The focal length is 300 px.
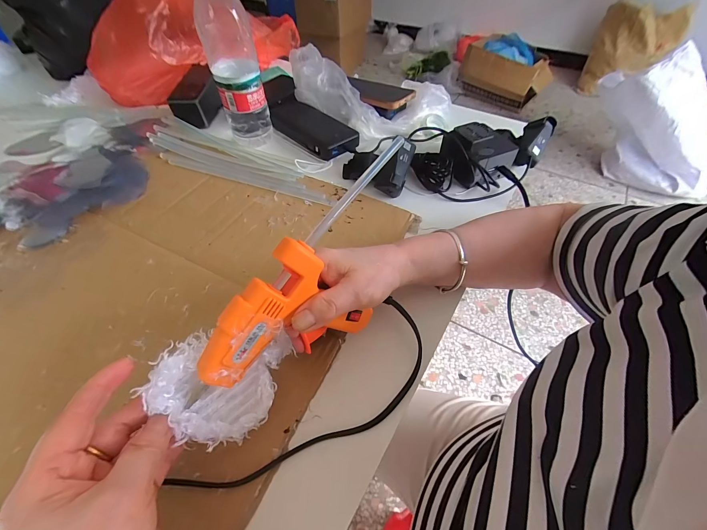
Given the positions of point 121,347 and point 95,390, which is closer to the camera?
point 95,390

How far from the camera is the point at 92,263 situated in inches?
13.54

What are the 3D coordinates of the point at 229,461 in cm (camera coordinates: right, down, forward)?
(-9.1, 14.5, 22.5)

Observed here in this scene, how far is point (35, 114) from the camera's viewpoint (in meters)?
0.580

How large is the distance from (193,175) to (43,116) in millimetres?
406

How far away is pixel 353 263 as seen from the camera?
24.3 centimetres

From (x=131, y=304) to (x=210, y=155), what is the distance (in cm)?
25.5

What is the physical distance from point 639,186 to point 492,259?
199.7 centimetres

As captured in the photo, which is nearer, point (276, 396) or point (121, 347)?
point (276, 396)

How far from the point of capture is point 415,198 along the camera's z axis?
41.6 cm

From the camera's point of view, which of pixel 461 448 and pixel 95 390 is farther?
pixel 461 448

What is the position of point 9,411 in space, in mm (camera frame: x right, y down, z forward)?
(-283, 121, 251)

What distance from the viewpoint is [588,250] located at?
0.263m

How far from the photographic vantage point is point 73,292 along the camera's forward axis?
320mm

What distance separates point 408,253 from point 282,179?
236mm

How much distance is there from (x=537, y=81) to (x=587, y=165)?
0.769 meters

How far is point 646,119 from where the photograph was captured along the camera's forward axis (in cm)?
144.2

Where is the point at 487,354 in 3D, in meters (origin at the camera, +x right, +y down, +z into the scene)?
(0.477, 0.319, 1.086)

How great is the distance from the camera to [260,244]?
1.175 ft

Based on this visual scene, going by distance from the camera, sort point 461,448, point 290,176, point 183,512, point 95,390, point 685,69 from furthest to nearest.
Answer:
point 685,69, point 290,176, point 461,448, point 183,512, point 95,390

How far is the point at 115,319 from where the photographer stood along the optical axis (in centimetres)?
29.9

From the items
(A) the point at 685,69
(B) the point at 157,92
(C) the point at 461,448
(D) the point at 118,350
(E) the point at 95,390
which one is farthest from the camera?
(A) the point at 685,69

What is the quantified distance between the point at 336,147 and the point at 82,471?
0.423 metres
